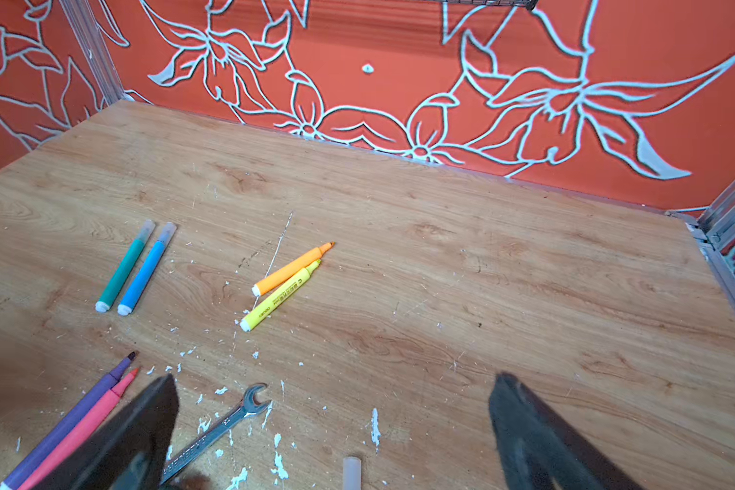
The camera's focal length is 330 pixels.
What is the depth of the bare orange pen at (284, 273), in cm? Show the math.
Physical size ≈ 12.3 cm
Endpoints: (253, 293), (334, 242)
Size in the image = √((334 - 253)² + (293 - 242)²) = 96 px
Depth = focal length · physical size / size in the image = 330 · 12.3 / 96 = 42.3 cm
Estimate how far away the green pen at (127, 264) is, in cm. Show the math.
Physical size ≈ 13.7 cm
Endpoints: (99, 312), (153, 221)
Size in the image = √((153 - 99)² + (312 - 221)²) = 106 px
Depth = focal length · physical size / size in the image = 330 · 13.7 / 106 = 42.7 cm
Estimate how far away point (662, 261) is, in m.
0.444
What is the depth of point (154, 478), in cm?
8.3
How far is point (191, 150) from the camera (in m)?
0.633
